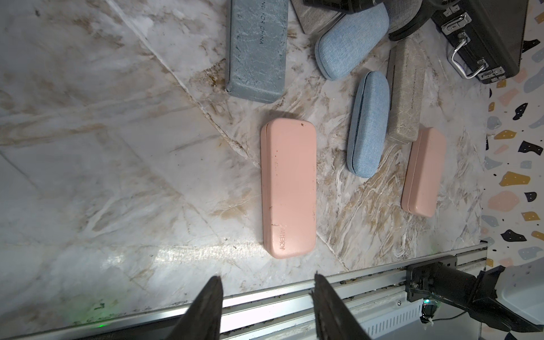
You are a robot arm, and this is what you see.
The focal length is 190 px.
Question: From the wrist camera, does the pink case at (x=288, y=188) show up left or right of the gripper?
Answer: Right.

Question: How much reach is still needed along the approach axis to get level with the pink case at (x=288, y=188)? [meters]
Answer: About 0.136 metres.

